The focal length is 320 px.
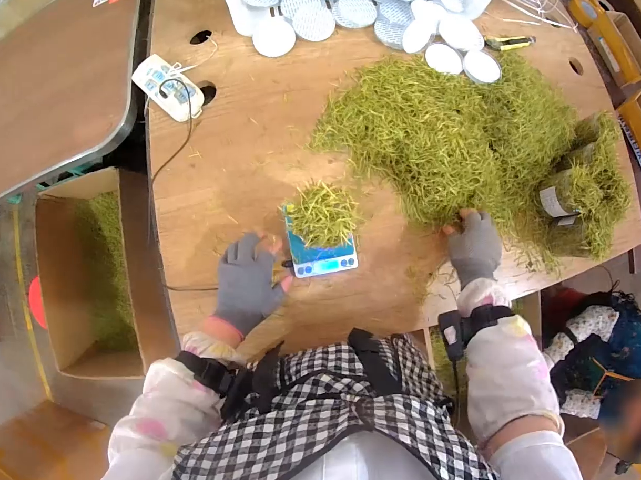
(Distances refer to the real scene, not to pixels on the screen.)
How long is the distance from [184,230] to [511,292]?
63.3 cm

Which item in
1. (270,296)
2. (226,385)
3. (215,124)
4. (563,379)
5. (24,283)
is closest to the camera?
(226,385)

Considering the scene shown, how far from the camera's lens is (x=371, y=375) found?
352 mm

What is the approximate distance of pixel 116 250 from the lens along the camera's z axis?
122.0 cm

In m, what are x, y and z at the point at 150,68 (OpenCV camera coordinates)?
(-0.344, -0.346, 0.521)

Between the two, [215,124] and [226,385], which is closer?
[226,385]

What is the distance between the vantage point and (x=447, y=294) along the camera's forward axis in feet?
1.825

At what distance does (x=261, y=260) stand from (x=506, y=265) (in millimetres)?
461

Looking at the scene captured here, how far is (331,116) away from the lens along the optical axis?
21.70 inches

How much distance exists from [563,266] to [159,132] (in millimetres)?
893

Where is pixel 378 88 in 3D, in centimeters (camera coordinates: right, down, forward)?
(10.8, -28.2, 54.9)

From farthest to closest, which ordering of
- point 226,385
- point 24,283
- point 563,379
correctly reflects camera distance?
point 24,283 → point 563,379 → point 226,385

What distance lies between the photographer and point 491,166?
1.684 feet

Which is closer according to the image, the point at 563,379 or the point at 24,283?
the point at 563,379

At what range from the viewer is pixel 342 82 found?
0.562 m

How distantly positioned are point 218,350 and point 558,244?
2.108ft

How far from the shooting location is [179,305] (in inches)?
21.36

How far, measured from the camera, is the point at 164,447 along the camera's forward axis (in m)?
0.261

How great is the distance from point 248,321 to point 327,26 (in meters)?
0.566

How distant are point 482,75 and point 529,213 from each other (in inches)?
12.07

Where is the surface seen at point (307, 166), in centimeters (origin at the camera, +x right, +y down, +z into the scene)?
(-2.3, -12.9, 55.4)

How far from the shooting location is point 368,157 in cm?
53.5
